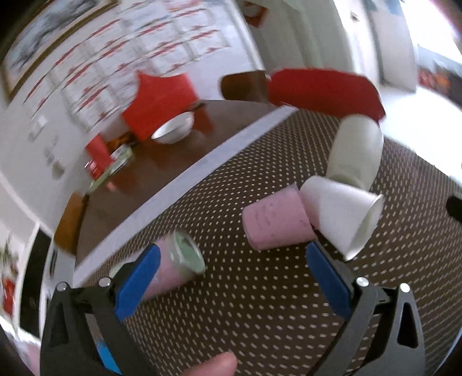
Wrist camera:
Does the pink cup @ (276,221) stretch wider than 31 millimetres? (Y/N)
Y

